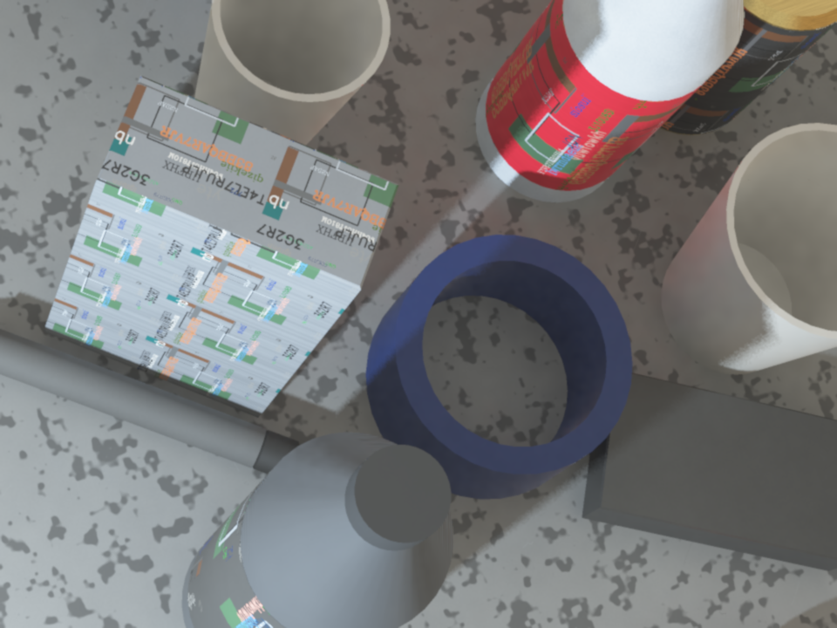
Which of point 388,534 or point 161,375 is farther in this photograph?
point 161,375

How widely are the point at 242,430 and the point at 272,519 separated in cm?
15.3

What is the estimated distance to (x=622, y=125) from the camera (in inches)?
32.44

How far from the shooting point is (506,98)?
2.847 ft

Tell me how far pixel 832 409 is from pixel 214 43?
1.056 feet

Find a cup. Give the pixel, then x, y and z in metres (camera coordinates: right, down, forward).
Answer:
(290, 59), at (-0.052, -0.104, 0.864)

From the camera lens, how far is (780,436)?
88.0 centimetres

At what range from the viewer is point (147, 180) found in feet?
2.214

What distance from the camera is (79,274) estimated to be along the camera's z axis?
2.485 feet

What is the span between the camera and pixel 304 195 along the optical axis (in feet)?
2.255

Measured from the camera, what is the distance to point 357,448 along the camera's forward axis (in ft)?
2.228

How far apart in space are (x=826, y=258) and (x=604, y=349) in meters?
0.117

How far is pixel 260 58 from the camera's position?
0.870 m

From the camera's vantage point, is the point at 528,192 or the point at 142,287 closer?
the point at 142,287

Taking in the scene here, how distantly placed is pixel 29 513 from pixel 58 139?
15.4 centimetres

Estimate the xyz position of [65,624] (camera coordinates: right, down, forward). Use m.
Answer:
(-0.134, 0.118, 0.803)

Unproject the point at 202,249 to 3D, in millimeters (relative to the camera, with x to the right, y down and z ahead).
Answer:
(-71, -21, 697)

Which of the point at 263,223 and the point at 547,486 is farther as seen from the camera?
the point at 547,486
